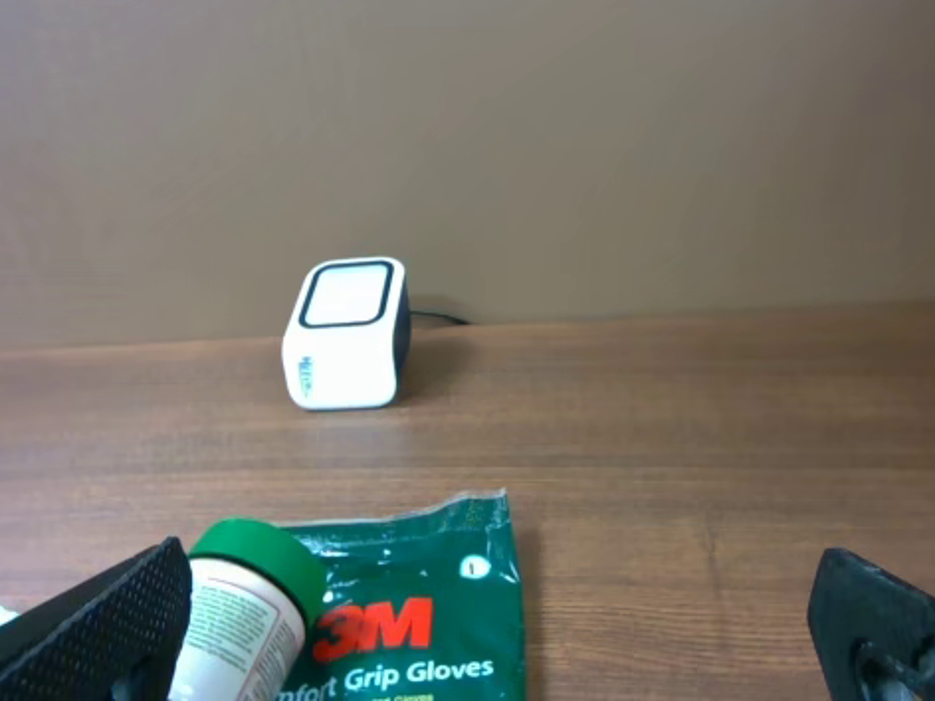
In the camera view, does sliding the jar away from the packet at pixel x=416, y=638 mean moving it left or right?
Left
Suppose the image is mirrored so that its left and right trade places. Is the jar then on the right or left side?
Right
Suppose the packet at pixel x=416, y=638 is to be moved into the green ribbed plastic lid's column of the photo. Is the needed shift toward the left?
Yes
Which side of the green ribbed plastic lid is its far side from the gripper, right or left, as the camera sees it?
Left
